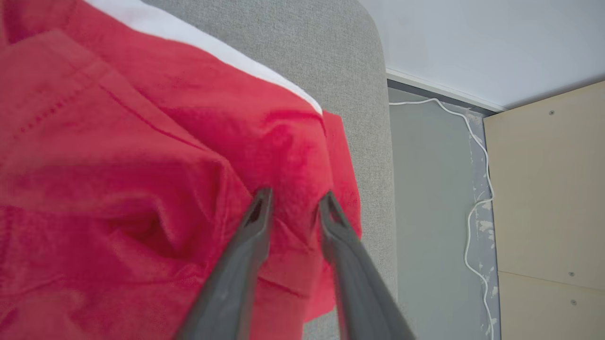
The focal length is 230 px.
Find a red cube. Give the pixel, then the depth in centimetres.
There isn't a red cube in this view.

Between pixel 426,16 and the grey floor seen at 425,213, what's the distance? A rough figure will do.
45 centimeters.

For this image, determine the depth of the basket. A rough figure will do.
No basket in view, so I can't say.

